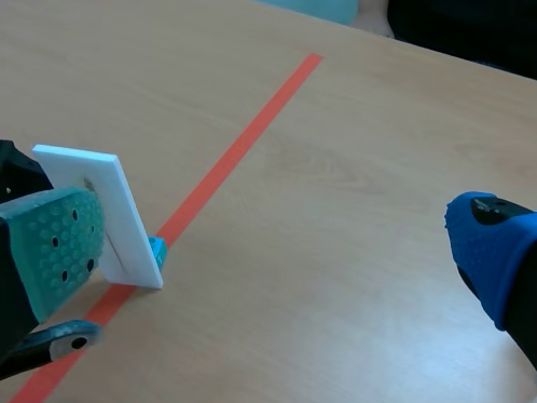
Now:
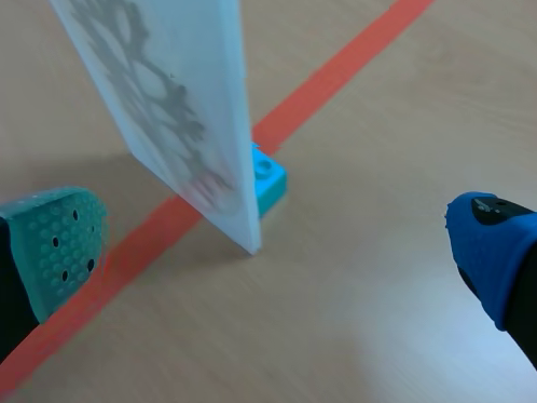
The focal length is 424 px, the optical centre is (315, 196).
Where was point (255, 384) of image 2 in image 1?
[201, 343]
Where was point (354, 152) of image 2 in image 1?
[237, 215]
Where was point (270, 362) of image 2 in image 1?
[208, 331]
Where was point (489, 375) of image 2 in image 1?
[322, 311]
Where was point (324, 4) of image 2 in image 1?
[206, 131]
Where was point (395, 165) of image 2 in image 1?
[261, 218]
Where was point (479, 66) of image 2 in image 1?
[302, 154]
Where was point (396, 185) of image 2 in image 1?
[263, 228]
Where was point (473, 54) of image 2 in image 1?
[298, 148]
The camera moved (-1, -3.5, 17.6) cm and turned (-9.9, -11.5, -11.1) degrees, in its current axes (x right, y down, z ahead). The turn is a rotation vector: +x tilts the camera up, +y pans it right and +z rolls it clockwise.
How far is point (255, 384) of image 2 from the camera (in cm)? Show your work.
Same point in image 1: (201, 343)
Lens distortion: small
With the camera's turn undone = (201, 343) rotated by (9.9, 11.5, 11.1) degrees = (274, 247)
Disparity in y = 247 − 384 = -137 px
Pixels from centre = 247 − 196 = 51 px
Depth = (focal length × move down − pixels from centre × move ahead) / disparity = (424 × (-3.5) − 51 × 17.6) / (-137) = (-1484 − 897.6) / (-137) = -2381.6 / (-137) = 17.4 cm
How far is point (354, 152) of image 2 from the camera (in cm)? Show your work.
Same point in image 1: (237, 215)
Lens distortion: small
With the camera's turn undone = (237, 215) rotated by (9.9, 11.5, 11.1) degrees = (327, 135)
Disparity in x = 327 − 354 = -27 px
Pixels from centre = 327 − 315 = 12 px
Depth = (focal length × move right − pixels from centre × move ahead) / disparity = (424 × (-1) − 12 × 17.6) / (-27) = (-424 − 211.2) / (-27) = -635.2 / (-27) = 23.5 cm
